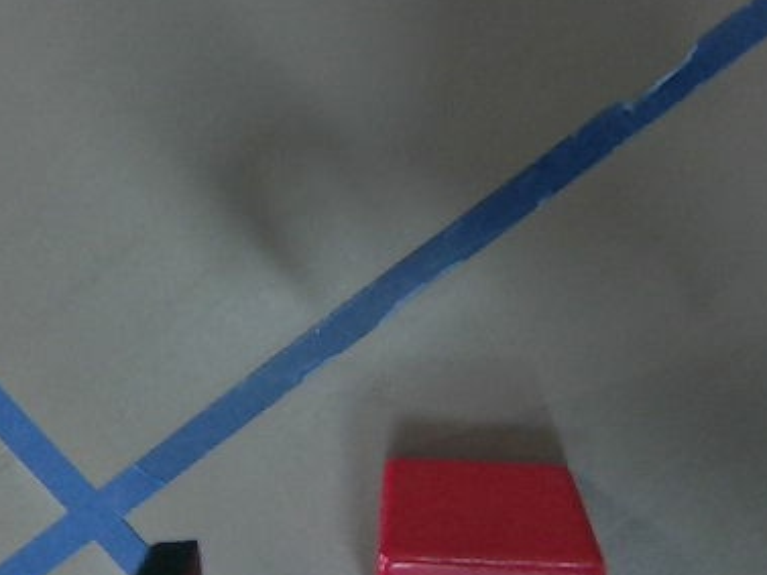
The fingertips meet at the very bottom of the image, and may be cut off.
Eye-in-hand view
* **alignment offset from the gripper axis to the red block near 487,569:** Right 0.003 m / down 0.019 m.
